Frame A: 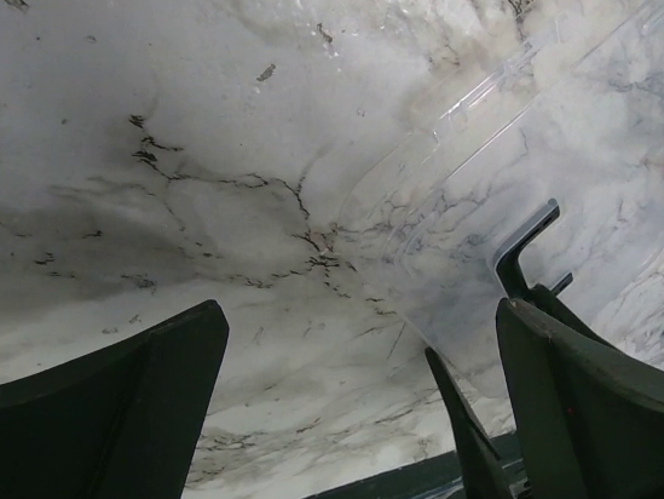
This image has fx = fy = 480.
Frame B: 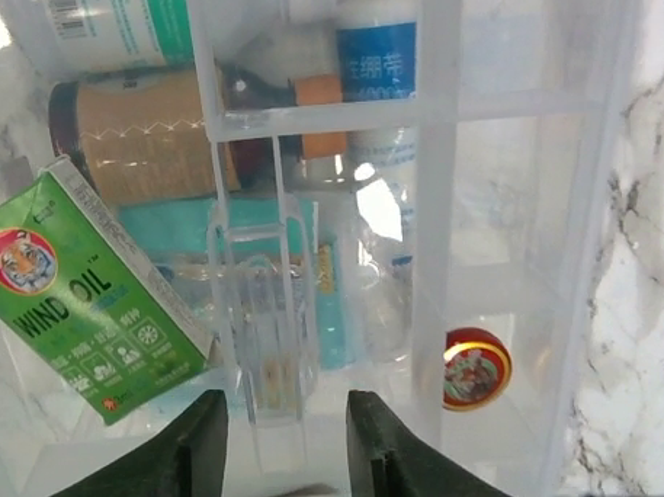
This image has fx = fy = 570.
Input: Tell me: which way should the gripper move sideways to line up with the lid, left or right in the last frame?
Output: right
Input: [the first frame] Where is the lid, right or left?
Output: right
